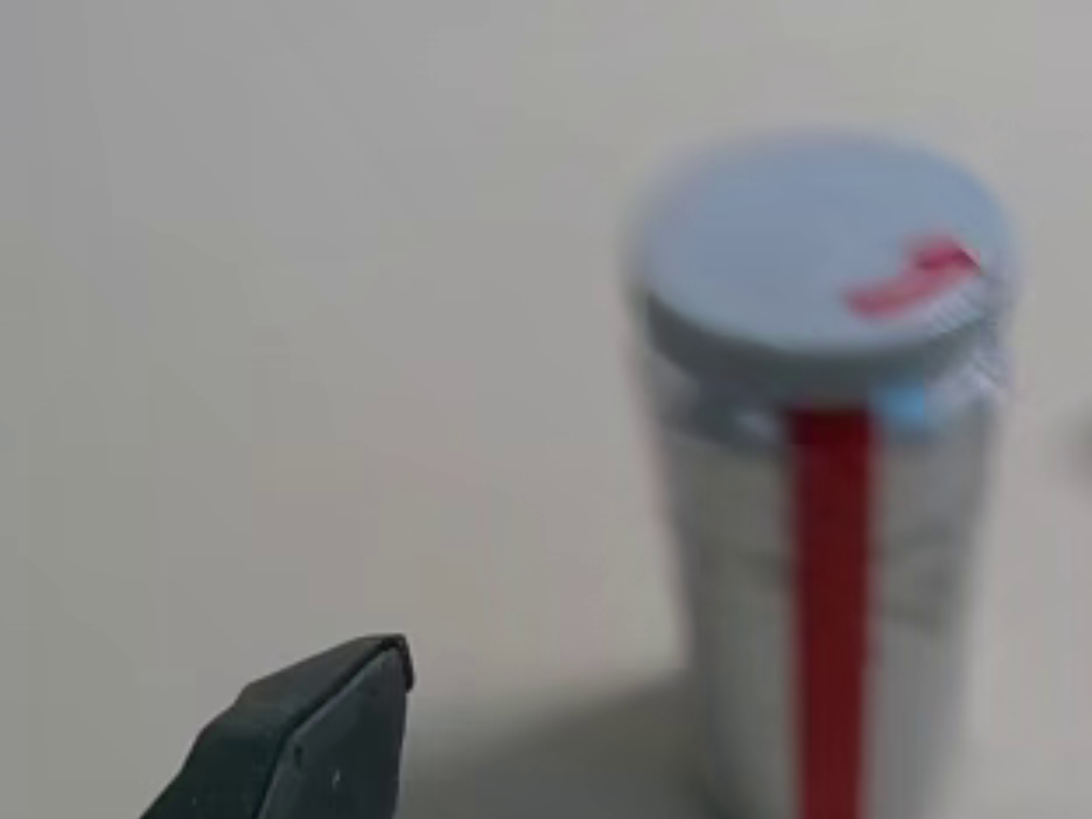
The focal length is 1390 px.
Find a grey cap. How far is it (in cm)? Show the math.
Location: (806, 264)
Endpoints: (631, 267), (1009, 267)
Size in pixels = 1009 − 631 = 378 px
True size ≈ 4.5 cm
Depth = focal length × true size / size in pixels = 1390 × 4.5 / 378 = 16.5 cm
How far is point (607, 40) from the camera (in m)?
0.451
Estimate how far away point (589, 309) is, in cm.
35.6
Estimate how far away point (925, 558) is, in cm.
18.3
